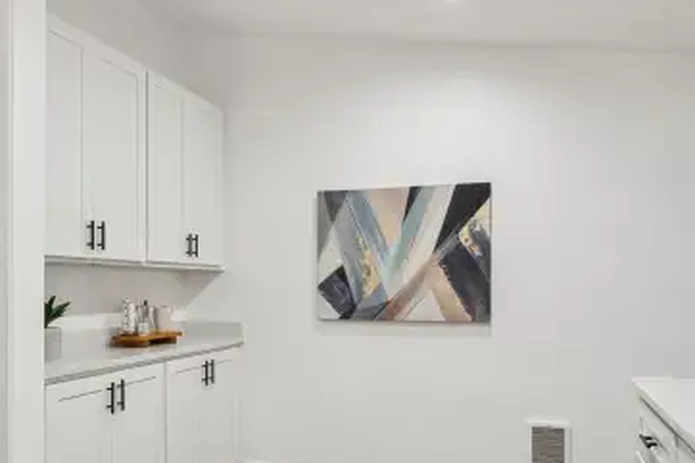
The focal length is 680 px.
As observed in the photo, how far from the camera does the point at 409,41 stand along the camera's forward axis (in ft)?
12.8

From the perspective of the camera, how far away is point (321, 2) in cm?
353

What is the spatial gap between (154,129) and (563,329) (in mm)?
2363

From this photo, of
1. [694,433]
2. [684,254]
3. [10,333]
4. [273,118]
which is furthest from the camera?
[273,118]

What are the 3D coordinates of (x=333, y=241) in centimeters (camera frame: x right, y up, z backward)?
(-9, -6, -393)

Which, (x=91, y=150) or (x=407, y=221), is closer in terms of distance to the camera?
(x=91, y=150)

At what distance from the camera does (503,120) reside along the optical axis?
12.3 ft

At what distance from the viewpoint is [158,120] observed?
138 inches

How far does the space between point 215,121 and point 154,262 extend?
1.08m

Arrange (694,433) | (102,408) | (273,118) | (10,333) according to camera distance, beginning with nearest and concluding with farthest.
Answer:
(694,433) < (10,333) < (102,408) < (273,118)

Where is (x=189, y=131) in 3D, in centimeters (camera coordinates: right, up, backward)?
(-88, 55, -379)

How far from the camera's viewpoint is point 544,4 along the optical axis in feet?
10.5

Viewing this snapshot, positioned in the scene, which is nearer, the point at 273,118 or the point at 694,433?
the point at 694,433

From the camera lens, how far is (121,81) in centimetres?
322

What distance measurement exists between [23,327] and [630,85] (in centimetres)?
307

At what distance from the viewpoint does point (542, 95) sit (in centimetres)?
370

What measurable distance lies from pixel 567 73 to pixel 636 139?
1.63ft

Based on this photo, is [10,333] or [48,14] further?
[48,14]

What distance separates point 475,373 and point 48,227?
228 centimetres

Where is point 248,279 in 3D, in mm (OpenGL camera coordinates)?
(-605, -297, -4100)

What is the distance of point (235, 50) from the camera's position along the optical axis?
4237mm

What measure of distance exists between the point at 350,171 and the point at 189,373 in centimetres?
146

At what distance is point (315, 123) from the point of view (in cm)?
406
